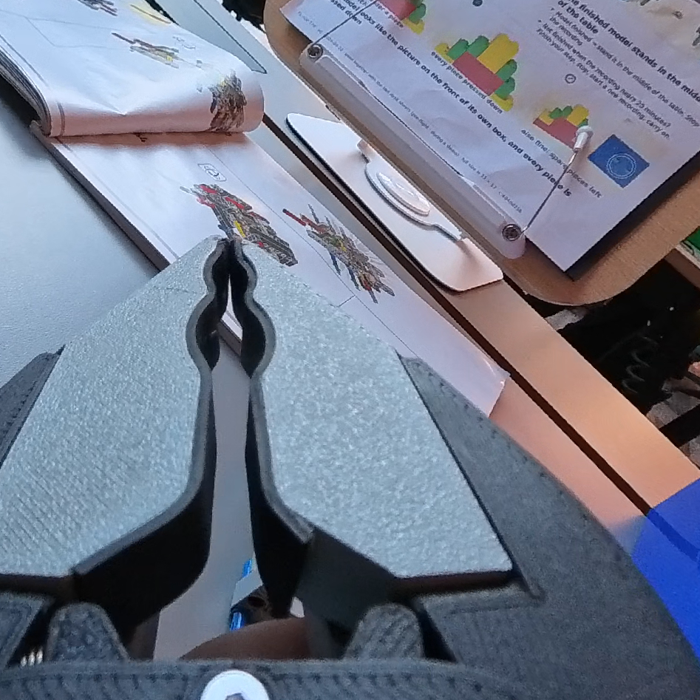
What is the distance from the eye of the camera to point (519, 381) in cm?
47.5

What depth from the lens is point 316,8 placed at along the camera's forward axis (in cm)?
43.6

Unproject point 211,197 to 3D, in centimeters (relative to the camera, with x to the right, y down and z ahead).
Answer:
(-8.2, -8.9, 32.6)

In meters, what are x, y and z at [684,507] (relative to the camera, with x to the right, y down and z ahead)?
(0.184, 0.086, 0.398)

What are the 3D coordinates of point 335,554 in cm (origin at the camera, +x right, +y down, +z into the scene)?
(-0.3, 2.3, 7.0)

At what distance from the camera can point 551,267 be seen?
0.433 metres

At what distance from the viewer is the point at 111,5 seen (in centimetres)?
41.2

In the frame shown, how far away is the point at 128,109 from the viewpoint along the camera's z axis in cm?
30.2

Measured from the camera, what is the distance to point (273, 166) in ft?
1.374

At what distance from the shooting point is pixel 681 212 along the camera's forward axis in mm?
436

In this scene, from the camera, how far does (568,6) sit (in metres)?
0.439

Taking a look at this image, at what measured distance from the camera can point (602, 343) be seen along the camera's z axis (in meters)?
2.078
